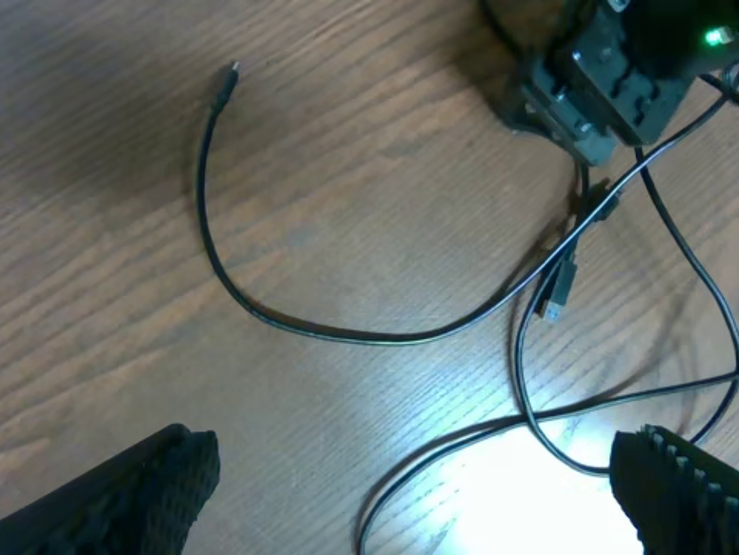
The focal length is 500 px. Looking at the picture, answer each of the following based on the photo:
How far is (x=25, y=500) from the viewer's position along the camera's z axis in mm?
280

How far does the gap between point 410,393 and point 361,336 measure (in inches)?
1.79

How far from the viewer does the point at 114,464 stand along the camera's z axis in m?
0.08

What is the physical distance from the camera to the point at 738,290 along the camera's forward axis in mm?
322

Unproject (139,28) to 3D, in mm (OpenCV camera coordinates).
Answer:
(-129, -140, 293)

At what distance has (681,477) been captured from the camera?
0.07 meters

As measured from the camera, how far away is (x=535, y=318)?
1.012 feet

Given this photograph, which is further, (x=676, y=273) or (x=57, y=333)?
(x=676, y=273)

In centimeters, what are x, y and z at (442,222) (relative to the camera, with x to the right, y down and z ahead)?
(4.5, -3.4, 30.5)

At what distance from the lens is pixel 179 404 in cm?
28.8

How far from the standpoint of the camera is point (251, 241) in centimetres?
29.4

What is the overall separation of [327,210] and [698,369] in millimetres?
268

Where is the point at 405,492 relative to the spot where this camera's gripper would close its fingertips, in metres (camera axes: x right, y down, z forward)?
(0.014, 0.095, 0.203)

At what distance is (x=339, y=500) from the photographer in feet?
0.96

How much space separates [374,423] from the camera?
0.30 m

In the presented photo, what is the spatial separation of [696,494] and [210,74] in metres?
0.30

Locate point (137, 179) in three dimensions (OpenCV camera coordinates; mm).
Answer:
(-128, -54, 290)

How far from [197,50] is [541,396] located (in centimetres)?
29.1

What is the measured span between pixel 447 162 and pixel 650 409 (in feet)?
0.69

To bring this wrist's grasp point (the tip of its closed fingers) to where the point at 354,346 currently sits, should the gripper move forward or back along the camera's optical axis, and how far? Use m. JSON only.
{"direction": "forward", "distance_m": 0.203}

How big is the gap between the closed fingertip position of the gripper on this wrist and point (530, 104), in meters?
0.20

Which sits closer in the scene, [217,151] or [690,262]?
[217,151]

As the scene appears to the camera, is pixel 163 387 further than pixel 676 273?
No

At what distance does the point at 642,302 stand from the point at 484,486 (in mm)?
158

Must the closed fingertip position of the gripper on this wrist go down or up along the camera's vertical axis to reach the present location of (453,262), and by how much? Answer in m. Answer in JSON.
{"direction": "up", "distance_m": 0.043}
